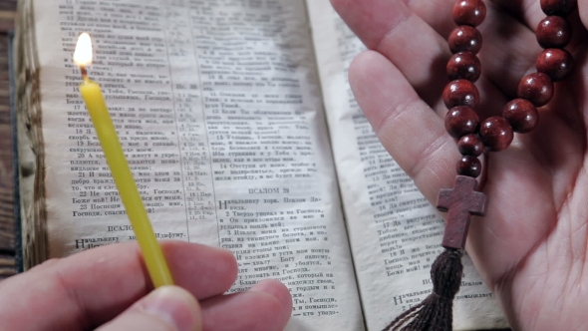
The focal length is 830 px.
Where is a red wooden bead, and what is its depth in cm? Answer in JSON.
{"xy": [521, 115], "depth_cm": 31.0}
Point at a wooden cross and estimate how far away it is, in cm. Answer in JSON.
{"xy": [460, 209], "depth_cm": 29.7}
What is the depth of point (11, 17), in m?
0.38
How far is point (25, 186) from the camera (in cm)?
33.8
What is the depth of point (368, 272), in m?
0.33
